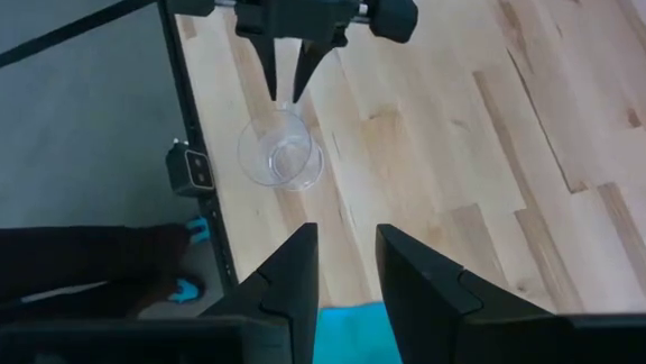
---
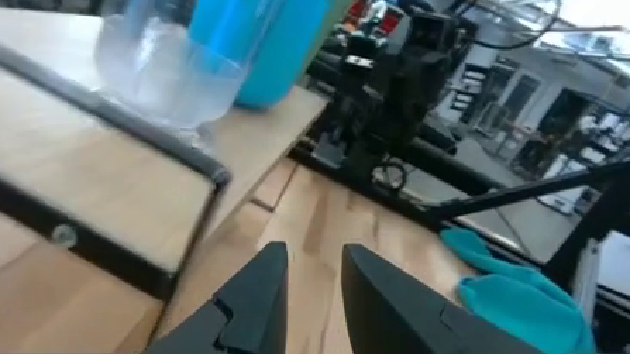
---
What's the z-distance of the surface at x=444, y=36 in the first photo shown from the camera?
41.1 cm.
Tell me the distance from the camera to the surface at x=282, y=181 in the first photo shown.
42.4 cm.
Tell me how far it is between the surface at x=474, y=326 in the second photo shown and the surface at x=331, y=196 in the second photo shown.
60.4 cm.
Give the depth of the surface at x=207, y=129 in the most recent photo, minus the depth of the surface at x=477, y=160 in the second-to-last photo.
-14.3 cm.
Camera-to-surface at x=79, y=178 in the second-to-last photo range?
147.2 cm.
